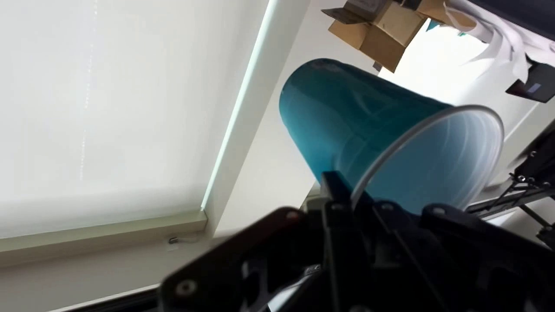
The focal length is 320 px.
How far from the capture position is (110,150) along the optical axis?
1371 millimetres

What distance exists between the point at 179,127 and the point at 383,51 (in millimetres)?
942

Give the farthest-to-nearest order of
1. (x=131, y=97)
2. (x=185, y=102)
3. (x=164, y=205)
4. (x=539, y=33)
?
(x=164, y=205)
(x=185, y=102)
(x=131, y=97)
(x=539, y=33)

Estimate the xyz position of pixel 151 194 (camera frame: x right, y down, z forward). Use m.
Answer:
(-0.664, 0.200, 1.650)

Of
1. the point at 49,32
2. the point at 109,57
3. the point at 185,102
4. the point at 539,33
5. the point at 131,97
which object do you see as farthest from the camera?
the point at 185,102

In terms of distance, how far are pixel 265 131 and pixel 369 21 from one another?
0.693m

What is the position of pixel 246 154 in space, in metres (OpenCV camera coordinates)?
(-0.160, -0.006, 1.487)

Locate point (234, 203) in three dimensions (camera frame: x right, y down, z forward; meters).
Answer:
(-0.242, 0.251, 1.675)

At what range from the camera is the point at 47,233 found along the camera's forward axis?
4.948 feet

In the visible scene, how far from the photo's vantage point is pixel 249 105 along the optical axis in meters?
1.457

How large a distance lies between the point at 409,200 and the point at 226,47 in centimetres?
124.6

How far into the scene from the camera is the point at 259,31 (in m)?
1.331

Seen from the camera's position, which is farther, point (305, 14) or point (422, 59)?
point (422, 59)

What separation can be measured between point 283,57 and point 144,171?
33.69 inches

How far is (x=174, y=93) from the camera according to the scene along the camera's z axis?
4.371 feet

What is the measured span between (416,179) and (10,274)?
1.835 metres

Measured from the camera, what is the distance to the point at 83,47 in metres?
1.067

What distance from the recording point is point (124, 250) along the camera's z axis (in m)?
1.673

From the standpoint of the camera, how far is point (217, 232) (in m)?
1.786

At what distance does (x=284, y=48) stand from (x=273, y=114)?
0.938ft

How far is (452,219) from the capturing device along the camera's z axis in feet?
0.380

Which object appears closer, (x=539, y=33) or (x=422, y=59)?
(x=539, y=33)

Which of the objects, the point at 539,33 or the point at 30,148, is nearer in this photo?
the point at 539,33
